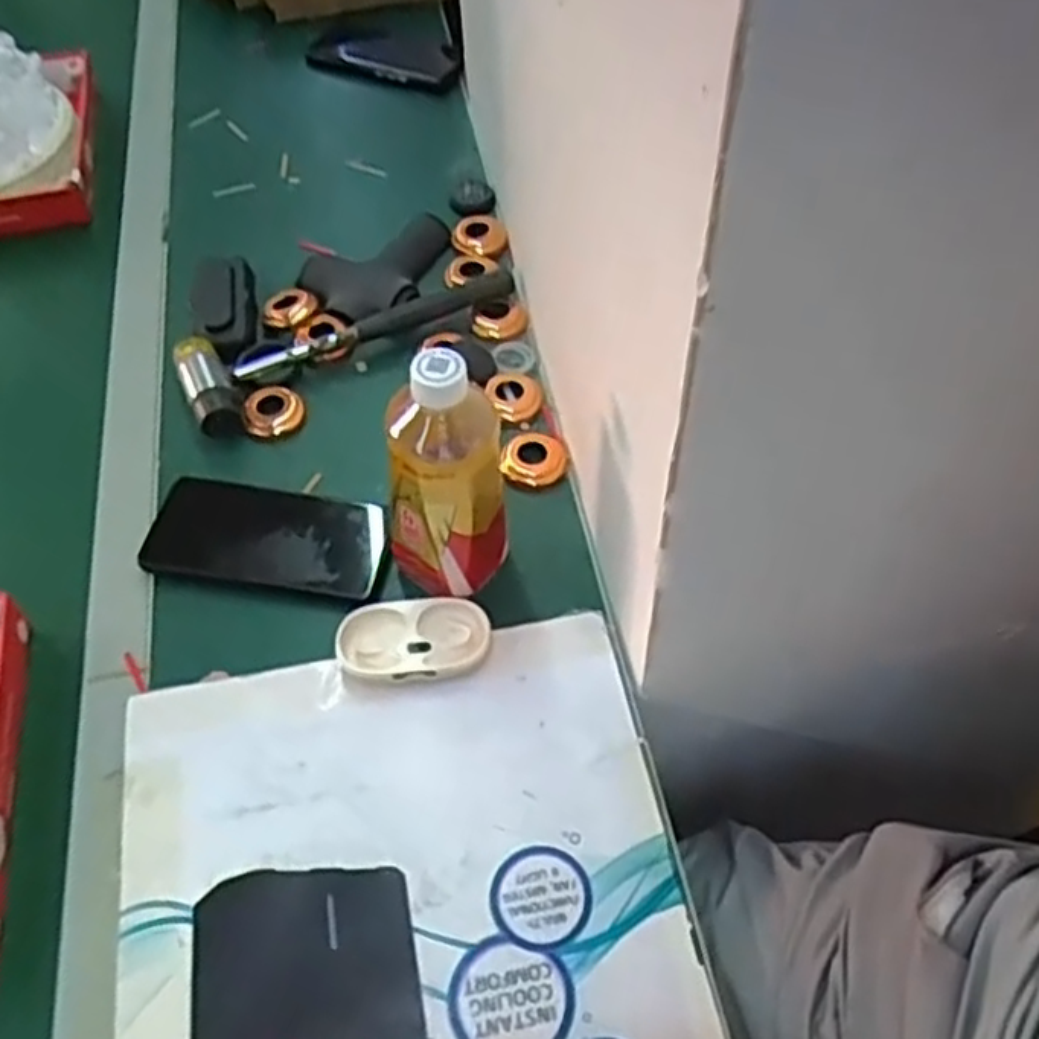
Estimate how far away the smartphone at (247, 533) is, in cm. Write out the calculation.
Edges: (152, 523), (383, 555)
True span parallel to the image plane ≈ 16.2 cm
Span in pixels = sqrt((383 - 152)^2 + (555 - 523)^2) = 233 px
Focal length ≈ 990 px
Depth = focal length * true span / span in pixels = 990 * 16.2 / 233 = 68.8 cm
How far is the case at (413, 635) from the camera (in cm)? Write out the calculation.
Edges: (334, 645), (491, 634)
True span parallel to the image plane ≈ 10.1 cm
Span in pixels = sqrt((491 - 334)^2 + (645 - 634)^2) = 157 px
Depth = focal length * true span / span in pixels = 990 * 10.1 / 157 = 63.7 cm
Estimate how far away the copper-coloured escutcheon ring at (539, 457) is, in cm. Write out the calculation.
Edges: (500, 460), (569, 460)
True span parallel to the image plane ≈ 5.0 cm
Span in pixels = 569 - 500 = 69 px
Depth = focal length * true span / span in pixels = 990 * 5.0 / 69 = 71.7 cm
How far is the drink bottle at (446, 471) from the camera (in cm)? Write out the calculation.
Edges: (438, 347), (452, 596)
True span parallel to the image plane ≈ 15.1 cm
Span in pixels = sqrt((452 - 438)^2 + (596 - 347)^2) = 249 px
Depth = focal length * true span / span in pixels = 990 * 15.1 / 249 = 60.0 cm
